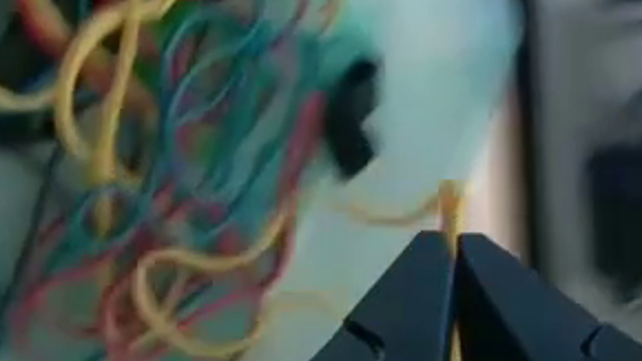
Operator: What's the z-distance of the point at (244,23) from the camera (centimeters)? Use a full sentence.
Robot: The camera sees the point at (244,23) at a depth of 25.3 cm.
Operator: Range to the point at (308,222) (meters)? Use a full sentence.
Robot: The camera is separated from the point at (308,222) by 0.302 m.
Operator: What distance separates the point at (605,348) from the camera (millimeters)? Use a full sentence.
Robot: The point at (605,348) lies at roughly 68 mm from the camera.
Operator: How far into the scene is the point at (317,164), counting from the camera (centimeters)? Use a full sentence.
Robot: From the viewpoint of this photo, the point at (317,164) is 30.4 cm away.
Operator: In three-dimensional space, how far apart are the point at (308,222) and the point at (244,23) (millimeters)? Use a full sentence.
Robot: Taking depth into account, the point at (308,222) and the point at (244,23) are 89 mm apart.
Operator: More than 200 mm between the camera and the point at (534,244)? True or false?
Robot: True
